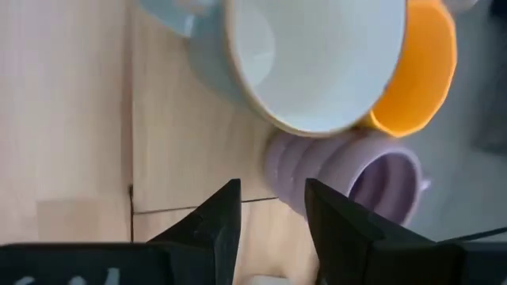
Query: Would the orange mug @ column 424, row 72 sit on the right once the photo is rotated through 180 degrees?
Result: No.
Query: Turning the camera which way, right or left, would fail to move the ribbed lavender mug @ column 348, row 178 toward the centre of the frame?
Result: Left.
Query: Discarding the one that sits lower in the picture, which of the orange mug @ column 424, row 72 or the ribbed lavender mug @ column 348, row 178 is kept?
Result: The orange mug.
